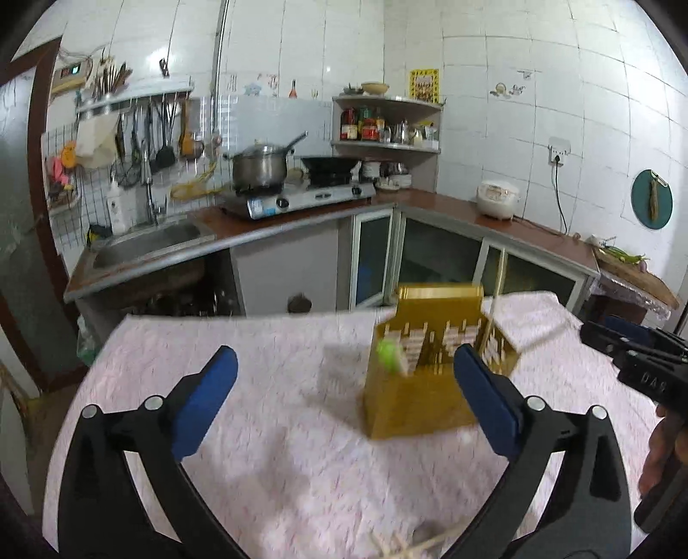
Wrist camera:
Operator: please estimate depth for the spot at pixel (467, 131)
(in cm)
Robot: ~145cm
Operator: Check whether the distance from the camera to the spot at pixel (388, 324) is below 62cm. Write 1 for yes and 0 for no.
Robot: 1
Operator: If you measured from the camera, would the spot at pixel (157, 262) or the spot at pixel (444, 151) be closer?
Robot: the spot at pixel (157, 262)
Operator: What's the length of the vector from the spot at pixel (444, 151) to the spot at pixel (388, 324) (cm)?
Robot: ~176cm
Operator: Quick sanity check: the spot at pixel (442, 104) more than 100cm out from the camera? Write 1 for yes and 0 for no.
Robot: 1
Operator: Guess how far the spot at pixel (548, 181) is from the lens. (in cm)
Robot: ~117cm
